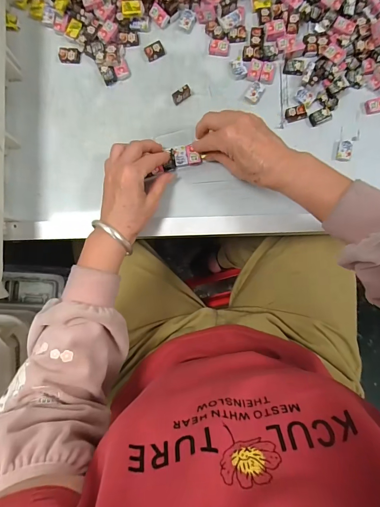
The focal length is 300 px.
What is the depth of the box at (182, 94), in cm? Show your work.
Opposite edges: (172, 101), (190, 88)
True size: about 2.9 cm
Apparent size = sqrt((190 - 172)^2 + (101 - 88)^2) = 22 px
Distance from the camera = focal length * true size / apparent size = 300 * 2.9 / 22 = 39.5 cm
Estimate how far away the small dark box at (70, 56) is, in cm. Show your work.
Opposite edges: (58, 55), (81, 55)
True size: about 3.1 cm
Apparent size = 81 - 58 = 23 px
Distance from the camera = focal length * true size / apparent size = 300 * 3.1 / 23 = 40.4 cm
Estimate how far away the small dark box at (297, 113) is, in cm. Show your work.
Opposite edges: (284, 117), (306, 110)
True size: about 3.1 cm
Apparent size = sqrt((306 - 284)^2 + (117 - 110)^2) = 23 px
Distance from the camera = focal length * true size / apparent size = 300 * 3.1 / 23 = 40.4 cm
